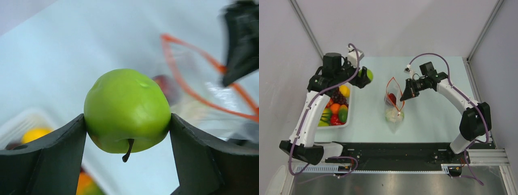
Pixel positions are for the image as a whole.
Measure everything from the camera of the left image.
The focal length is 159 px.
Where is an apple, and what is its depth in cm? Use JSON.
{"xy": [127, 110], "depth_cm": 10.9}
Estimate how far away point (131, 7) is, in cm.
52.6
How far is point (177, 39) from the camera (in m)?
0.513
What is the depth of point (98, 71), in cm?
48.3
